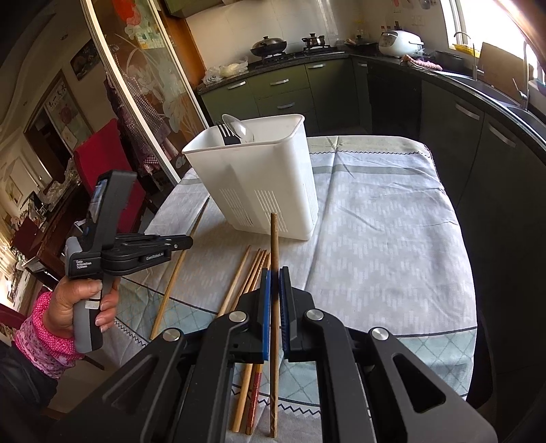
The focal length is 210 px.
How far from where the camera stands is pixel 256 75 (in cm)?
132.3

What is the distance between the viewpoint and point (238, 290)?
0.875ft

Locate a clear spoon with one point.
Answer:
[239, 128]

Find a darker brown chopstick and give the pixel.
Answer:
(274, 245)

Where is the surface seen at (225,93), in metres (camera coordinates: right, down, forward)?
(-0.364, -1.049, 1.418)

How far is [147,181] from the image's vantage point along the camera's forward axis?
192.9 centimetres

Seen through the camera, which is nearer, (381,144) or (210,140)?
(210,140)

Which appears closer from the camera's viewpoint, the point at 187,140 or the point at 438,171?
the point at 438,171

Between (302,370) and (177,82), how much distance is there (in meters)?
1.638

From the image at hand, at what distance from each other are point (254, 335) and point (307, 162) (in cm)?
19.3

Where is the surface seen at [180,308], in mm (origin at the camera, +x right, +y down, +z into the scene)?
(-133, 122, 271)

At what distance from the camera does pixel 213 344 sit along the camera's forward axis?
0.062 meters

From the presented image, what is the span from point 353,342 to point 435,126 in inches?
41.41

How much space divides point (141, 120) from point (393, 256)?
1.012 metres

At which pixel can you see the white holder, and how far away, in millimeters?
(259, 184), 224 millimeters

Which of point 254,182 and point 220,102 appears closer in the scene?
point 254,182

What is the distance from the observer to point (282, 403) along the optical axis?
159 millimetres

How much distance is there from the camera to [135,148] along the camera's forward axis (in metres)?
1.069

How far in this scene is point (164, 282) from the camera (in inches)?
12.21

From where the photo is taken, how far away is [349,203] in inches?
12.10
